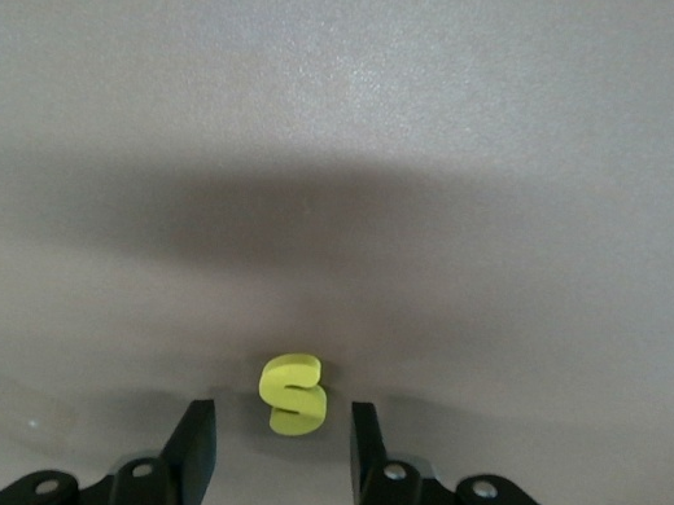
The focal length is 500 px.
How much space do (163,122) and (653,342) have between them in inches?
6.62

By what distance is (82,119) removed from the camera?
5.87 inches

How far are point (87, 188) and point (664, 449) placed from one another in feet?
0.676

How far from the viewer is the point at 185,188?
15.3 cm

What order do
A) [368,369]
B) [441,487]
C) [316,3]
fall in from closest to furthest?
[441,487] < [316,3] < [368,369]

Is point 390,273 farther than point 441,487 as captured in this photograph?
Yes

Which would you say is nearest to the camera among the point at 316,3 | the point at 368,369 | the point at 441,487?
the point at 441,487

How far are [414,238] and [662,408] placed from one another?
0.100 m

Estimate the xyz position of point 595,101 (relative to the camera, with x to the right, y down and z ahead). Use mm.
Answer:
(75, -44, 148)

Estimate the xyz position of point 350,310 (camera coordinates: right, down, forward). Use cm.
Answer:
(0.4, 1.8, 16.1)

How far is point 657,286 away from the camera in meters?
0.159

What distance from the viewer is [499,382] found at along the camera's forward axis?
0.542 feet

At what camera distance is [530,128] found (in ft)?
0.490

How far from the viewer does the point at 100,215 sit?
15.5 centimetres

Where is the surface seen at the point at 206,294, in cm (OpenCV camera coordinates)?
(-4.2, 1.4, 16.0)

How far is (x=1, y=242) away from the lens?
0.157m

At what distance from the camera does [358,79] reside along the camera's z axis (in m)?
0.147

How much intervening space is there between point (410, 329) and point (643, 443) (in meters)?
0.088

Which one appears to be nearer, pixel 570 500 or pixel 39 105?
pixel 39 105

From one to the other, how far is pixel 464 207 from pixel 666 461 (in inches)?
4.37

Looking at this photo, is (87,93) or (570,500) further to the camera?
(570,500)

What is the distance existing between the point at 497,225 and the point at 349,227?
4.5cm

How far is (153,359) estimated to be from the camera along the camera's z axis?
164mm
